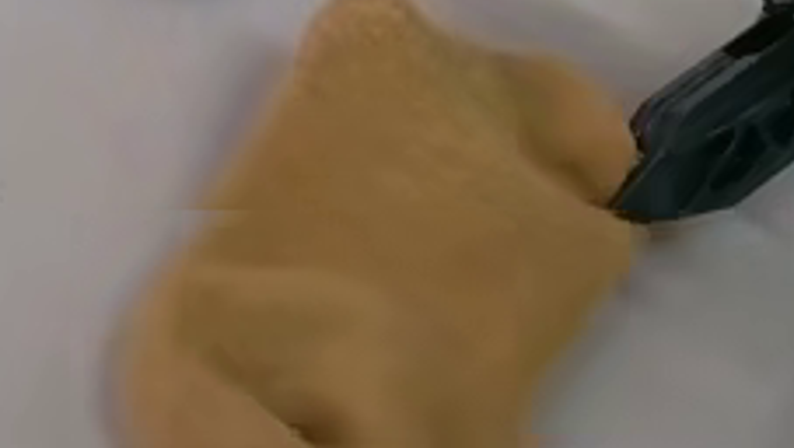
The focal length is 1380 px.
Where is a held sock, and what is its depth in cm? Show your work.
Pixel: (379, 274)
Endpoints: (199, 199), (551, 380)
Span in the image = √((551 - 199)² + (380 - 199)²) = 396 px
Real span ≈ 8.1 cm
Depth = focal length × real span / span in the image = 1380 × 8.1 / 396 = 28.2 cm
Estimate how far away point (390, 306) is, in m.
0.27
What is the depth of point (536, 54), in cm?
34.4
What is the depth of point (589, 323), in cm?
30.3
